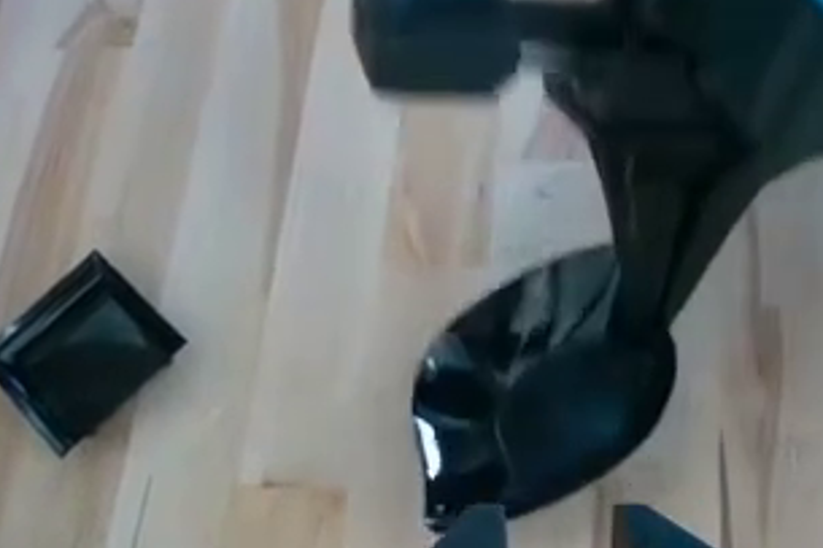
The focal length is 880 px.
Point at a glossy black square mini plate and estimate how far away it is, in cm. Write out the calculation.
Position in the image: (76, 354)
Edges: (18, 406), (142, 298)
Span in pixels = sqrt((142 - 18)**2 + (406 - 298)**2) = 164 px
Physical span ~ 6.1 cm
Depth = focal length * physical span / span in pixels = 880 * 6.1 / 164 = 32.7 cm
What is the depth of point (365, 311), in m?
0.343
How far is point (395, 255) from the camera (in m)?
0.350
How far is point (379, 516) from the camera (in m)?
0.312
